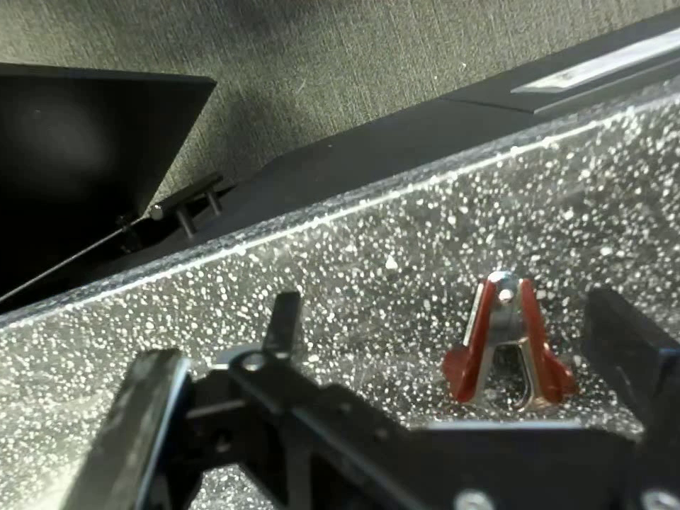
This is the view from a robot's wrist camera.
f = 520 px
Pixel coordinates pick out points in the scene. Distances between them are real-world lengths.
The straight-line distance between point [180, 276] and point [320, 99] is 34.6 inches.
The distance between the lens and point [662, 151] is 8.5 inches.
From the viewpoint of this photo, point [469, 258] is 9.2 inches away.
